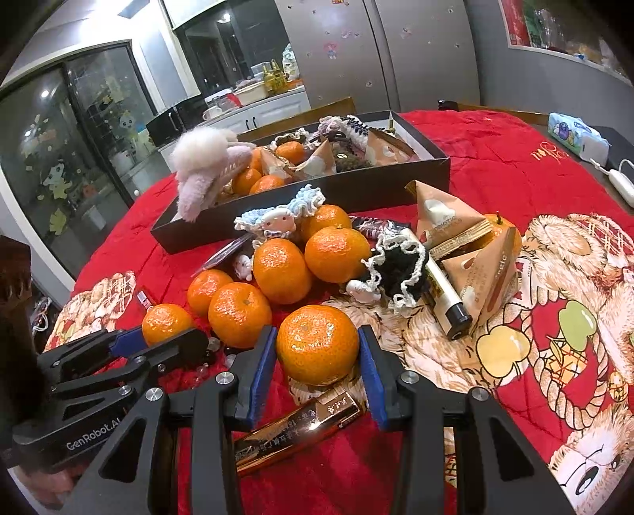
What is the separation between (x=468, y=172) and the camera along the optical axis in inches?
8.19

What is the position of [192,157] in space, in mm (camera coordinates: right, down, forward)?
(-112, -102, 185)

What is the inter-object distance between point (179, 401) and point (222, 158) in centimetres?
21.0

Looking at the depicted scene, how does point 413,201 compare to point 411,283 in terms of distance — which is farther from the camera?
point 413,201

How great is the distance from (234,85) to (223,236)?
205.4 centimetres

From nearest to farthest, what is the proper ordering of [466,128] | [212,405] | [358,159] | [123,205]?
[212,405]
[358,159]
[466,128]
[123,205]

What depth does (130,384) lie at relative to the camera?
8.3cm

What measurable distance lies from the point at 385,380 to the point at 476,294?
2.77 inches

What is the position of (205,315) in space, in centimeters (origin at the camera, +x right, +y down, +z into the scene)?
(-7.8, 3.3, 15.8)

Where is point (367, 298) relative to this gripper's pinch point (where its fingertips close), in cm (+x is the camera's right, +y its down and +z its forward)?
(2.7, -2.0, 0.4)

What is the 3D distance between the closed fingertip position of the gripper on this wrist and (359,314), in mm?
29

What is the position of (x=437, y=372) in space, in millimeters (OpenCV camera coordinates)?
(60, 52, 103)

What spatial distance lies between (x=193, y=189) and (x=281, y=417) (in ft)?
0.63

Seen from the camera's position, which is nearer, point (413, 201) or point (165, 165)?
point (413, 201)

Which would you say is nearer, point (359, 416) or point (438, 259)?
point (359, 416)

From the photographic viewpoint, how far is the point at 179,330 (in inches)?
5.18

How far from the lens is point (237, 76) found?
146.2 centimetres

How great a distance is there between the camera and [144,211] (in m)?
0.41

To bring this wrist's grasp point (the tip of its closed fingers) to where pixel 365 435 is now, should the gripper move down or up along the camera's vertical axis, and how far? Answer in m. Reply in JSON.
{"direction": "down", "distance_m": 0.040}

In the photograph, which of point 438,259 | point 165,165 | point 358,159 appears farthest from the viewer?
point 165,165

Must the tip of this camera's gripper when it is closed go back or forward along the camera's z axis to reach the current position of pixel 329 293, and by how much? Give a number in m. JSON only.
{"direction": "forward", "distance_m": 0.029}

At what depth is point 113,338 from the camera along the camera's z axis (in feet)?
0.41

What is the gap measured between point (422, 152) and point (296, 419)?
260mm

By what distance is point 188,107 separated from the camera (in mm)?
1378

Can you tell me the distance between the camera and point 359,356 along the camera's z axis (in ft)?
0.38

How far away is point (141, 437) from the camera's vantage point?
0.05 m

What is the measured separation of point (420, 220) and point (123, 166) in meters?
2.16
